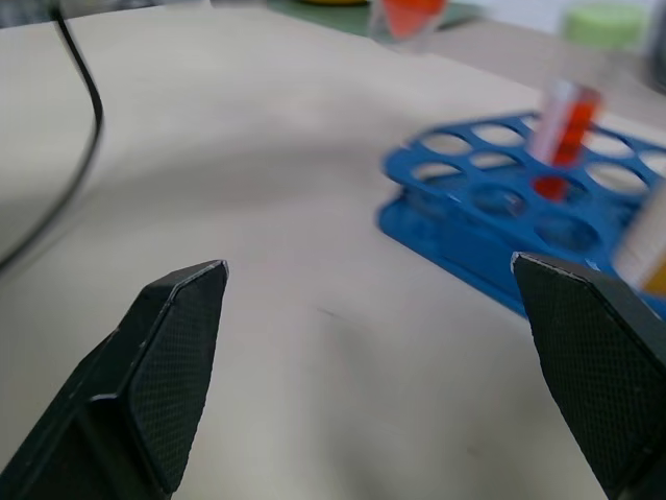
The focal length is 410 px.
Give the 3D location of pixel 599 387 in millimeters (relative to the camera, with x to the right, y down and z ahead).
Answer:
(45, 23, 69)

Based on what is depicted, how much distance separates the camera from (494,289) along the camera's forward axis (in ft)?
0.722

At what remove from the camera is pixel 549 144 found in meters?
0.232

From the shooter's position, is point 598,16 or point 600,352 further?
point 598,16

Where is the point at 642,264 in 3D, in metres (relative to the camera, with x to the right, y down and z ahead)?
(0.127, 0.006, 0.168)

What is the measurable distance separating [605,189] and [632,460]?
200 millimetres

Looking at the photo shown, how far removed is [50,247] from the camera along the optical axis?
0.239 m

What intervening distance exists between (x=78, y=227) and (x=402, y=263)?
0.201 meters

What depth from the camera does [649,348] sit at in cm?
6.0

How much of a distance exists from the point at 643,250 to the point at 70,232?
0.300m

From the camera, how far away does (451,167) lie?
0.243m

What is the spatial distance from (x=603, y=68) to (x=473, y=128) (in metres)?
0.082

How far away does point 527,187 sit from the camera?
8.75 inches

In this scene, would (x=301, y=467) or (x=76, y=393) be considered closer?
(x=76, y=393)

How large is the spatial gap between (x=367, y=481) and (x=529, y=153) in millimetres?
204

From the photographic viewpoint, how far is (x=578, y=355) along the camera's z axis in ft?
0.244

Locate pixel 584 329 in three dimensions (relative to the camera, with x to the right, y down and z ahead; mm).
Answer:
(45, 14, 73)

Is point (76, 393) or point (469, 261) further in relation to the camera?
point (469, 261)

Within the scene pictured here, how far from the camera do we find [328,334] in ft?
0.653

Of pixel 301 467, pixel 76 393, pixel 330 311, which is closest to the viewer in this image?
pixel 76 393

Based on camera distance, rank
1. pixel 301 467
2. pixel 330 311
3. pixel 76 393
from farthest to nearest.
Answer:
pixel 330 311, pixel 301 467, pixel 76 393

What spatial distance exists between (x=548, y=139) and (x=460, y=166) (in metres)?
0.051

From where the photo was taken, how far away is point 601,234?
19.4 centimetres
